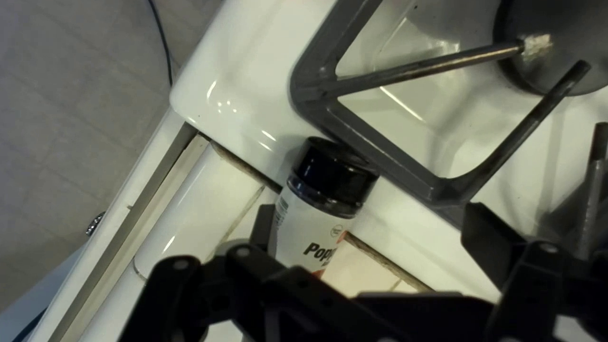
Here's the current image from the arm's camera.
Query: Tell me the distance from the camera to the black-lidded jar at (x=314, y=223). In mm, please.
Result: 176 millimeters
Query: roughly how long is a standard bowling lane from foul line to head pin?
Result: about 18 m (60 ft)
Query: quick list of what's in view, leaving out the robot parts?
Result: stove, burner grate, black-lidded jar, tiled counter, floor
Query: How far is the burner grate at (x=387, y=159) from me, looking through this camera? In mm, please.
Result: 210 millimeters
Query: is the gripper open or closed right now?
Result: open
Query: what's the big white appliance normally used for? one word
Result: cooking
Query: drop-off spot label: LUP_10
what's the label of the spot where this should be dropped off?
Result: LUP_10
